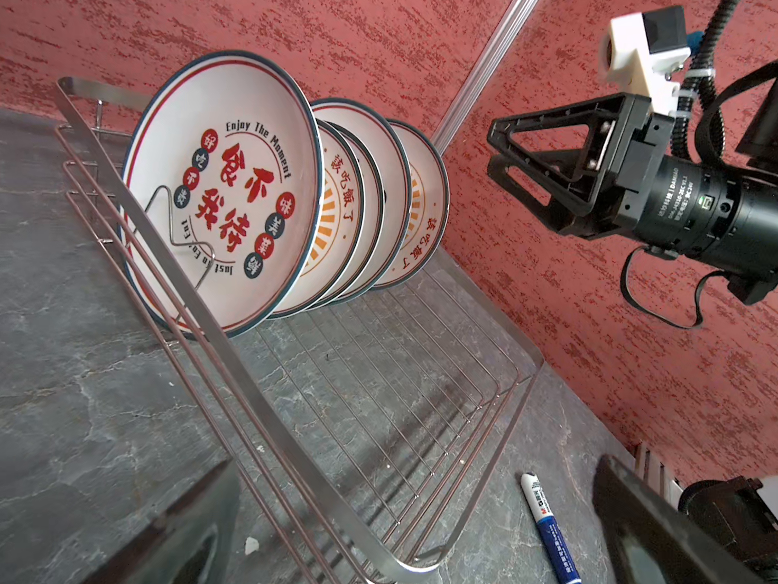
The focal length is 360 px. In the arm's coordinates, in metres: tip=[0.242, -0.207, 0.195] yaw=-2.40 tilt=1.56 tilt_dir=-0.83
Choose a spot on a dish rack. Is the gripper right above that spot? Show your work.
Dish rack: pixel (394, 387)
Going straight down, the gripper lands: below the image
Offset right in the image ≈ 0.091 m
Offset up in the image ≈ 0.241 m
Image right, in the arm's axes = (cos(yaw), sin(yaw)) = (cos(-2.40), sin(-2.40)) = (-0.737, -0.675)
Image up, in the arm's axes = (-sin(yaw), cos(yaw)) = (0.675, -0.737)
Move = offset right × image right + offset up × image up = 0.091 × (-0.737, -0.675) + 0.241 × (0.675, -0.737) = (0.096, -0.239) m
New position = tip + move = (0.242, -0.207) + (0.096, -0.239) = (0.338, -0.446) m
Distance to move = √(0.096² + (-0.239)²) = 0.258 m
Lined up (within 0.02 m)? 0.258 ≥ 0.02, so no
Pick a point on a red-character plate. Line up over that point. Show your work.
Red-character plate: pixel (429, 178)
Going straight down, the gripper lands: below the image
Offset right in the image ≈ 0.023 m
Offset up in the image ≈ 0.366 m
Image right, in the arm's axes = (cos(yaw), sin(yaw)) = (cos(-2.40), sin(-2.40)) = (-0.737, -0.675)
Image up, in the arm's axes = (-sin(yaw), cos(yaw)) = (0.675, -0.737)
Move = offset right × image right + offset up × image up = 0.023 × (-0.737, -0.675) + 0.366 × (0.675, -0.737) = (0.230, -0.285) m
New position = tip + move = (0.242, -0.207) + (0.230, -0.285) = (0.472, -0.492) m
Distance to move = √(0.230² + (-0.285)²) = 0.366 m
Lined up already (within 0.02 m)? 0.366 ≥ 0.02, so no
